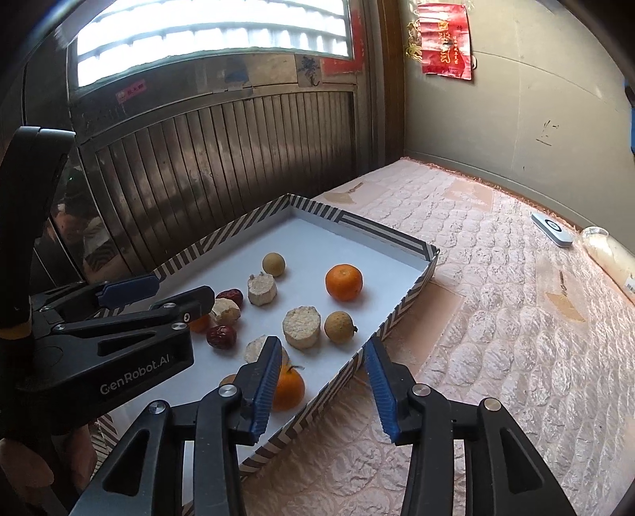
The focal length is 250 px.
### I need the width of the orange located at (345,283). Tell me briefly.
Around 1.3 inches across.

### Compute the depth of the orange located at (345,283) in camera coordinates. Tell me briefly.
Depth: 8.3 inches.

